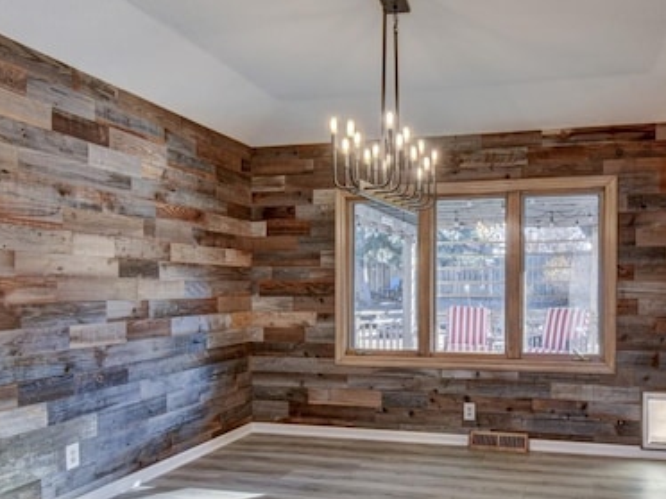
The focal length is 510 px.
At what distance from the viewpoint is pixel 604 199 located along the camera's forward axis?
12.5ft

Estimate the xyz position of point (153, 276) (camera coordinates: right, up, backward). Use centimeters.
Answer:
(-121, -20, -378)

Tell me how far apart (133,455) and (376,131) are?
299cm

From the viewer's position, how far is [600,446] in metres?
3.63

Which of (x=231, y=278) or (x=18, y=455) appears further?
(x=231, y=278)

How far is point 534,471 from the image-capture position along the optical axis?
336 cm

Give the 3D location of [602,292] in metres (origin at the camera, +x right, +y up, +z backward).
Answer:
(2.17, -0.34, -3.78)

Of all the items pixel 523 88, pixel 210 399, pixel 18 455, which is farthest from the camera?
pixel 210 399

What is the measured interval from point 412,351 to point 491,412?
2.77 ft

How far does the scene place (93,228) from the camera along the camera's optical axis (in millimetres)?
3386

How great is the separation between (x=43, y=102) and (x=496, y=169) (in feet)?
10.1

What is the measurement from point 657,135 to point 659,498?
263 cm

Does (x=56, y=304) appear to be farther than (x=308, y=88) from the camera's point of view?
No

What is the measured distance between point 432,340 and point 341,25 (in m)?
2.57

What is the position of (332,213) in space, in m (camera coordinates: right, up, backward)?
(0.03, 0.31, -4.61)

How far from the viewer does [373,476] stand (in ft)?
11.3

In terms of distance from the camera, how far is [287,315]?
4701 millimetres

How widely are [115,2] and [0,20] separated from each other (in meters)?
0.53

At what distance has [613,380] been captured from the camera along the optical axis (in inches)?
144

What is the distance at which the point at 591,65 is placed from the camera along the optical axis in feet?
10.5

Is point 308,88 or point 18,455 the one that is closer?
point 18,455

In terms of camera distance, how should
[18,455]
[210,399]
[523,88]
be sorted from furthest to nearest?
[210,399], [523,88], [18,455]

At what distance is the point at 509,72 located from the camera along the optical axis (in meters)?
3.39
